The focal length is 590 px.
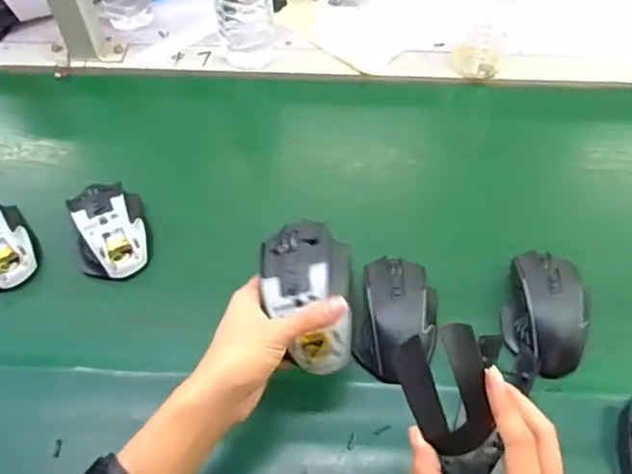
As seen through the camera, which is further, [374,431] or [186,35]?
[186,35]

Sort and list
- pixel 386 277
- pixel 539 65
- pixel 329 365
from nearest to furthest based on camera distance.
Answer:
pixel 329 365, pixel 386 277, pixel 539 65

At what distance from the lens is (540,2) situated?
83.0cm

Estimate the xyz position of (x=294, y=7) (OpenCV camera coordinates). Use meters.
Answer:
(-0.030, -0.323, 0.825)

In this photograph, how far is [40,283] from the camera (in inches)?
23.07

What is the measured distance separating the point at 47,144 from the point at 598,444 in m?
0.647

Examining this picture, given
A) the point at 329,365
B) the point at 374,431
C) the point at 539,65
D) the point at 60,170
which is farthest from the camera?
the point at 539,65

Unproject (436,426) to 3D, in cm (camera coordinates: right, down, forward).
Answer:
(7.4, 11.6, 35.8)

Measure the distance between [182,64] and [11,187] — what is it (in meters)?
0.261

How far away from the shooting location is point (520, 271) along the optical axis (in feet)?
1.780

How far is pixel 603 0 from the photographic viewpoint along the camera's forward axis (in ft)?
2.761

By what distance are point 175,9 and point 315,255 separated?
1.729 ft

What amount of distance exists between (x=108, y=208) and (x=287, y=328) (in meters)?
0.276

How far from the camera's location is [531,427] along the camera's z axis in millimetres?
332

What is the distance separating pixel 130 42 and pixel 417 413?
64.2 cm

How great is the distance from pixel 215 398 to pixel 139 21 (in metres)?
0.606

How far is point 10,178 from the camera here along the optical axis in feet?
2.194

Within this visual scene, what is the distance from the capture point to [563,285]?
20.33 inches

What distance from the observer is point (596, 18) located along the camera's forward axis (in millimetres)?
819

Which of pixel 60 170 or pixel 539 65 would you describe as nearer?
pixel 60 170

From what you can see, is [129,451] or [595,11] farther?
[595,11]

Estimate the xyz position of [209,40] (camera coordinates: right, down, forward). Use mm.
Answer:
(-141, -259, 777)

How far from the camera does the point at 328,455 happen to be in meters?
0.473
